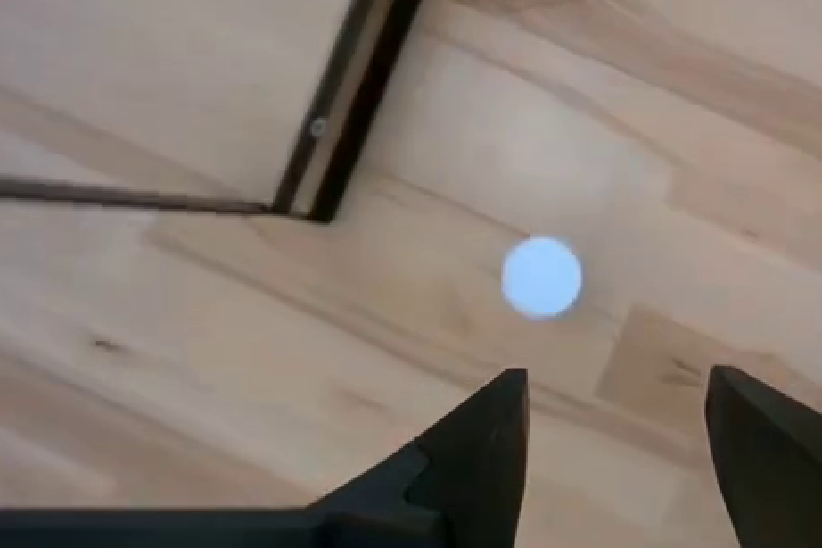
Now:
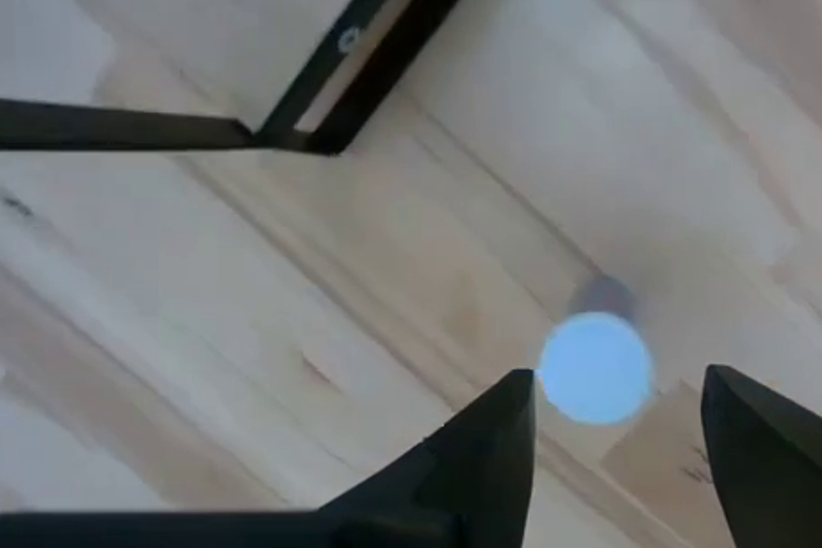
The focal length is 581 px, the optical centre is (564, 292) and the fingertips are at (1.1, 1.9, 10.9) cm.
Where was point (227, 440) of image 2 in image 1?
[296, 477]
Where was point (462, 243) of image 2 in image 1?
[438, 257]
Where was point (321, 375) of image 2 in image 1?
[362, 399]
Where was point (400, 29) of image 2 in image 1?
[351, 117]
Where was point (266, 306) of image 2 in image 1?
[304, 357]
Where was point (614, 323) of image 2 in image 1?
[553, 246]
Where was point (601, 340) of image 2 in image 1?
[547, 259]
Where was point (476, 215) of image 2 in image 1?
[442, 233]
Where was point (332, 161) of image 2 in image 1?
[327, 229]
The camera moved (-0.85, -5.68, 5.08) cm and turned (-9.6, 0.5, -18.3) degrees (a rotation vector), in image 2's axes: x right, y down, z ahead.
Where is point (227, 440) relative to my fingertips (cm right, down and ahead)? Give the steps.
In image 1: (296, 477)
Lens distortion: small
Corrected for the turn = (296, 477) rotated by (9.6, -0.5, 18.3) degrees = (268, 286)
Disparity in y = 286 - 440 = -154 px
Pixels from centre = 286 - 292 = -6 px
Depth = (focal length · move down - pixels from centre · move ahead) / disparity = (581 · (-5.68) - (-6) · 5.08) / (-154) = (-3300.08 - (-30.48)) / (-154) = -3269.6 / (-154) = 21.2 cm
Right of the camera = (x - centre x) · depth / focal length = (227 - 564) · 21.2 / 581 = -12.3 cm
Down from the camera = (y - centre y) · depth / focal length = (440 - 292) · 21.2 / 581 = 5.4 cm
From the fingertips = (right, down, depth) - fingertips = (-12.3, 5.4, 21.2) - (1.1, 1.9, 10.9) = (-13.4, 3.5, 10.3) cm
Between the fingers? no
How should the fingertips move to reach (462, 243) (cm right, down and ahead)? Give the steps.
In image 1: (438, 257)
Lens distortion: small
Corrected for the turn = (438, 257) rotated by (9.6, -0.5, 18.3) degrees = (463, 118)
Disparity in y = 118 - 243 = -125 px
Pixels from centre = 118 - 292 = -174 px
Depth = (focal length · move down - pixels from centre · move ahead) / disparity = (581 · (-5.68) - (-174) · 5.08) / (-125) = (-3300.08 - (-883.92)) / (-125) = -2416.16 / (-125) = 19.3 cm
Right of the camera = (x - centre x) · depth / focal length = (462 - 564) · 19.3 / 581 = -3.4 cm
Down from the camera = (y - centre y) · depth / focal length = (243 - 292) · 19.3 / 581 = -1.6 cm
From the fingertips = (right, down, depth) - fingertips = (-3.4, -1.6, 19.3) - (1.1, 1.9, 10.9) = (-4.5, -3.5, 8.4) cm
Between the fingers? no
